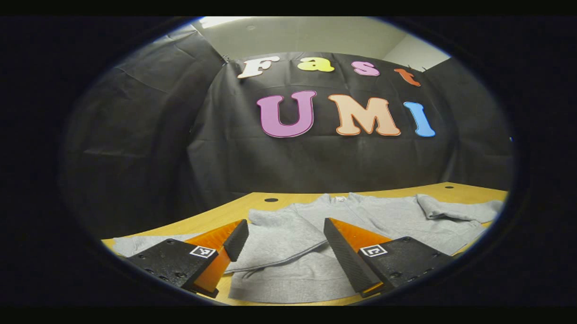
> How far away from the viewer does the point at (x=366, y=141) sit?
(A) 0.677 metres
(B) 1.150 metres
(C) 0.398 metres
(A) 0.677 metres
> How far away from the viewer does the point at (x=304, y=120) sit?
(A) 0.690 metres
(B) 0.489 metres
(A) 0.690 metres
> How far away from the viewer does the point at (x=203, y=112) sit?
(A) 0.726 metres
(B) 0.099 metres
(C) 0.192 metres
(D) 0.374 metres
(A) 0.726 metres
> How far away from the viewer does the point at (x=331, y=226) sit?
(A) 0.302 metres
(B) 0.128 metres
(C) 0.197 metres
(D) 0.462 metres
(B) 0.128 metres
